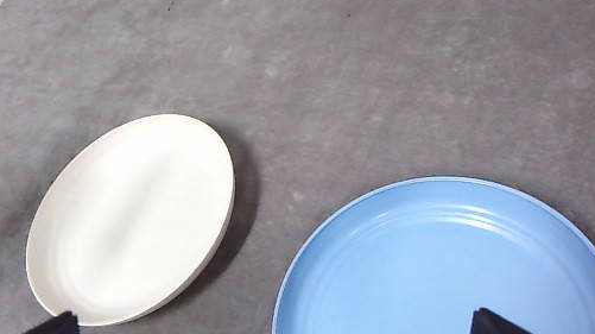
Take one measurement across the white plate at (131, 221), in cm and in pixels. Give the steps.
Physical span ≈ 19.6 cm
Edge pixels: (45, 307), (218, 134)
Span in pixels = √((218 − 45)² + (307 − 134)²) = 245 px
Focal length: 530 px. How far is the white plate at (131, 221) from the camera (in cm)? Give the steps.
Distance from the camera = focal length × physical span / span in pixels = 530 × 19.6 / 245 = 42.4 cm
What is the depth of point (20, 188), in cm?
55.8
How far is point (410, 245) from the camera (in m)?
0.362
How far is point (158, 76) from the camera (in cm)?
56.7
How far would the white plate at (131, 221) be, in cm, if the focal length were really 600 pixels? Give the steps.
Distance from the camera = focal length × physical span / span in pixels = 600 × 19.6 / 245 = 48.0 cm
